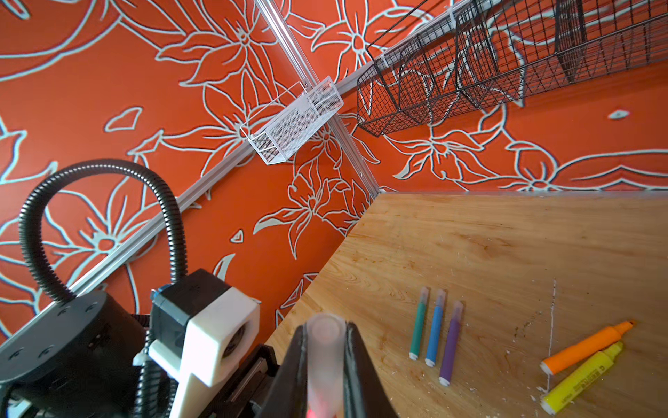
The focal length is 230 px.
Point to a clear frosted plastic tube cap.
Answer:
(324, 347)

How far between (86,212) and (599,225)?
98.9cm

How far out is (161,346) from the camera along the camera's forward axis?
12.4cm

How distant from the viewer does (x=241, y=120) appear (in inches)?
26.41

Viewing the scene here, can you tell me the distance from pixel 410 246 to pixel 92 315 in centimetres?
60.3

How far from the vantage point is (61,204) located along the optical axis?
48.0 cm

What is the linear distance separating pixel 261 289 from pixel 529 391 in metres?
0.621

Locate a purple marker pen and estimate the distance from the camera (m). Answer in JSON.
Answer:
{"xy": [451, 344], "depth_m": 0.394}

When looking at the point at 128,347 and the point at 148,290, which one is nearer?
the point at 128,347

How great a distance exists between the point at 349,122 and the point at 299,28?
0.299m

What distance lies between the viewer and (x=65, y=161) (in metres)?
0.481

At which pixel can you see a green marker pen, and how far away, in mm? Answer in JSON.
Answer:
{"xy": [418, 326], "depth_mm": 446}

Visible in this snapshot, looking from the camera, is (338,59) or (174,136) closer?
(174,136)

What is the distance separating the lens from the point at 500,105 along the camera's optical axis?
48.4 centimetres

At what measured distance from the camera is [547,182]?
1.692ft

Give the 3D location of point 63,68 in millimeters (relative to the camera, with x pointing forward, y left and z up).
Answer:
(475, 536, 255)

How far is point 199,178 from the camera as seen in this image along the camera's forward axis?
0.617 metres

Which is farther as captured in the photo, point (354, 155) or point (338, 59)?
point (354, 155)

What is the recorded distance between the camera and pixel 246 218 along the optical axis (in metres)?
0.685

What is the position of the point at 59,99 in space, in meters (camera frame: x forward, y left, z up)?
(0.474, 0.543, 0.195)
